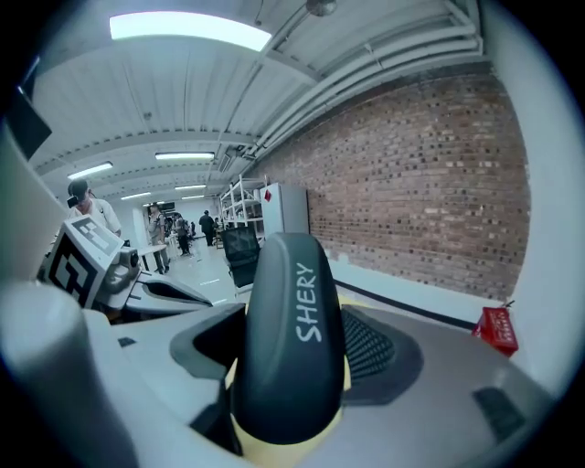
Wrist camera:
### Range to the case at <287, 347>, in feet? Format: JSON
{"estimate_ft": 0.2}

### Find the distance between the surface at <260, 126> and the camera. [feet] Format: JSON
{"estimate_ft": 7.2}

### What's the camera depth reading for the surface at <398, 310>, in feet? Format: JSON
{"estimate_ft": 4.0}

